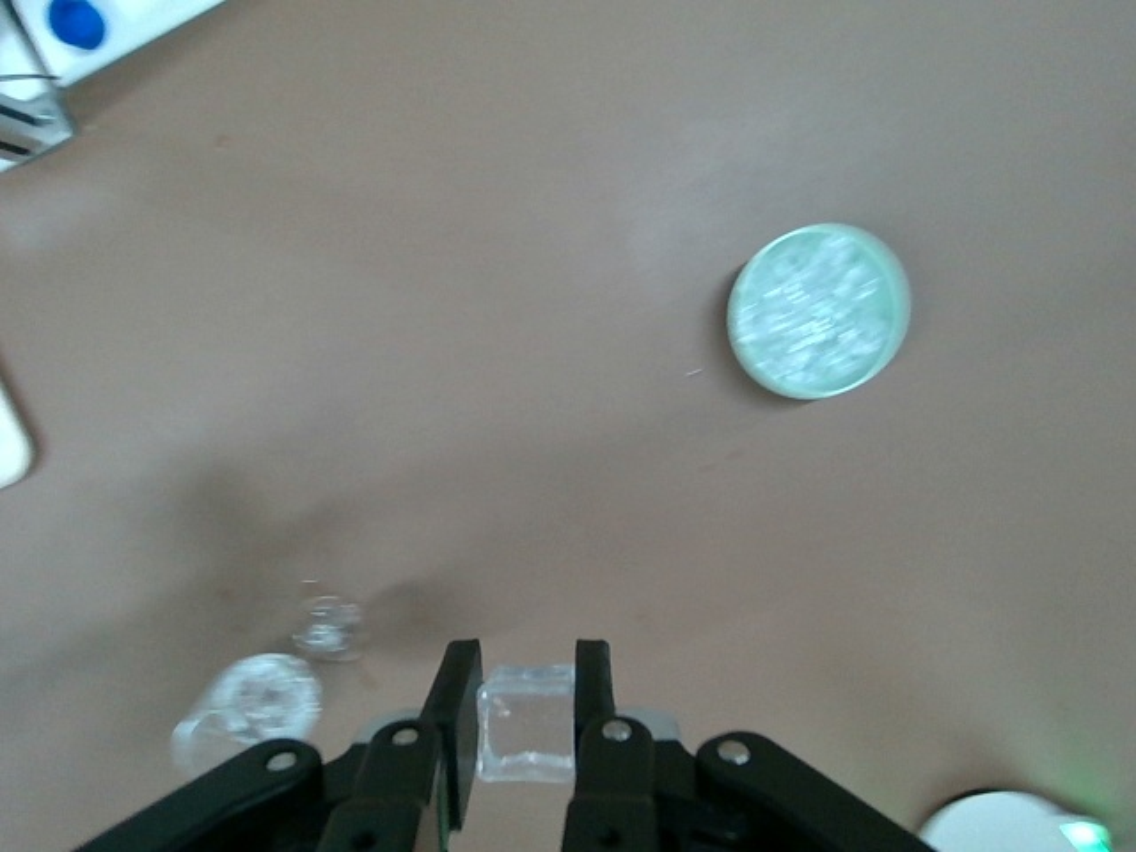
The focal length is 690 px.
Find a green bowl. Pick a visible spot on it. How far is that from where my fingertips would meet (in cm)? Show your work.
Where the fingertips would meet: pixel (526, 679), depth ≈ 16.4 cm
Green bowl: pixel (819, 315), depth ≈ 56.9 cm
Ahead = object depth - fingertip depth = 56.9 - 16.4 = 40.5 cm
Right of the fingertips ≈ 21.6 cm
Down from the fingertips ≈ -15.4 cm
Straight-line distance = sqrt(ahead^2 + right^2 + down^2) = sqrt(40.5^2 + 21.6^2 + (-15.4)^2) = 48.4 cm
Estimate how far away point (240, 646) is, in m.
0.670
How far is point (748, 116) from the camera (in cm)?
57.1
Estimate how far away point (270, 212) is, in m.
0.602
